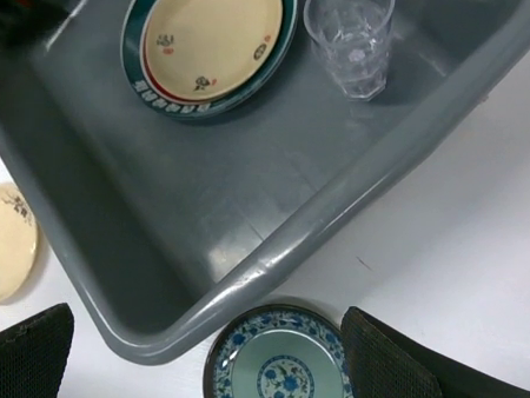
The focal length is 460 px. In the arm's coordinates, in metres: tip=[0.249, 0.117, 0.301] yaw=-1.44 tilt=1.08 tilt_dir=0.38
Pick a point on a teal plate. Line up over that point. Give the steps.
Teal plate: at (277, 389)
Going straight down, the gripper lands at: (356, 323)
Offset right in the image ≈ -0.072 m
Offset up in the image ≈ -0.060 m
Image right, in the arm's axes = (cos(yaw), sin(yaw)) = (cos(-1.44), sin(-1.44)) = (0.130, -0.991)
Image up, in the arm's axes = (-sin(yaw), cos(yaw)) = (0.991, 0.130)
Move = offset right × image right + offset up × image up = -0.072 × (0.130, -0.991) + (-0.060) × (0.991, 0.130) = (-0.069, 0.064) m
New position = tip + move = (0.249, 0.117) + (-0.069, 0.064) = (0.180, 0.181) m
Distance to move = √((-0.069)² + 0.064²) = 0.094 m
Already lined up (within 0.02 m)? 0.094 ≥ 0.02, so no
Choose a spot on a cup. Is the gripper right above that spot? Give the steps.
Cup: at (348, 8)
Going straight down, the gripper lands at: (356, 323)
Offset right in the image ≈ 0.018 m
Offset up in the image ≈ 0.243 m
Image right, in the arm's axes = (cos(yaw), sin(yaw)) = (cos(-1.44), sin(-1.44)) = (0.130, -0.991)
Image up, in the arm's axes = (-sin(yaw), cos(yaw)) = (0.991, 0.130)
Move = offset right × image right + offset up × image up = 0.018 × (0.130, -0.991) + 0.243 × (0.991, 0.130) = (0.243, 0.014) m
New position = tip + move = (0.249, 0.117) + (0.243, 0.014) = (0.492, 0.131) m
Distance to move = √(0.243² + 0.014²) = 0.243 m
Lined up (within 0.02 m)? 0.243 ≥ 0.02, so no
